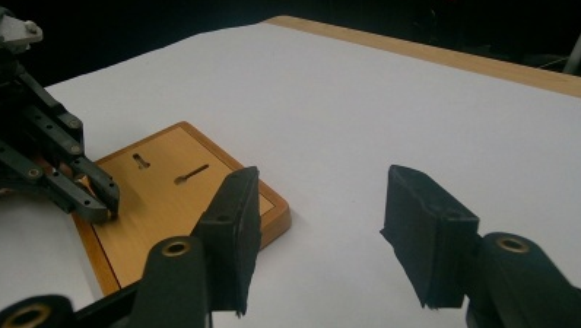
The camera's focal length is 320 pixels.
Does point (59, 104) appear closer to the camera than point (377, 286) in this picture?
no
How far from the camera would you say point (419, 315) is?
6.8 in
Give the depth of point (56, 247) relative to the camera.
9.5 in
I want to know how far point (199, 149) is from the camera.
11.1 in
